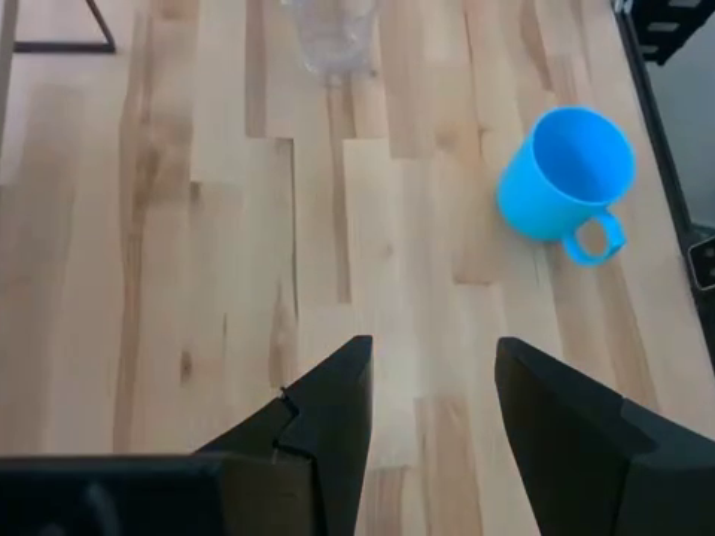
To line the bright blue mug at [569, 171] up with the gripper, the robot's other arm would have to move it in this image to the left.
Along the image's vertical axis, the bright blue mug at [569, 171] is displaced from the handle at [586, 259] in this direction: up.
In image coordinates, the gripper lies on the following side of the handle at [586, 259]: left.
